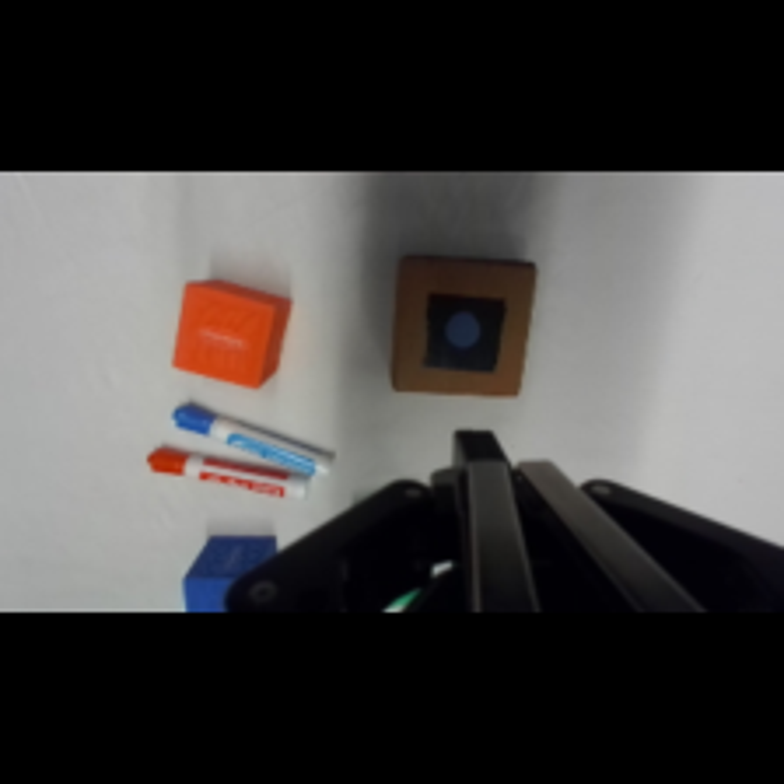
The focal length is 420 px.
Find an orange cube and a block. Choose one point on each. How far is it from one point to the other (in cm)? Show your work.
Orange cube: at (229, 334), depth ≈ 26.6 cm
Block: at (460, 323), depth ≈ 27.9 cm
Gap in the image plane ≈ 14.7 cm
Depth gap = 27.9 − 26.6 = 1.3 cm
Straight-line distance = √(gap in the image plane² + depth gap²) = √(14.7² + 1.3²) = 14.8 cm
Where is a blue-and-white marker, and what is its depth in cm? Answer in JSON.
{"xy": [274, 449], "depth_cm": 32.9}
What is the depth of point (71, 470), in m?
0.341
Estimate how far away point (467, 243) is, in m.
0.302
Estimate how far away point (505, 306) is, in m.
0.277
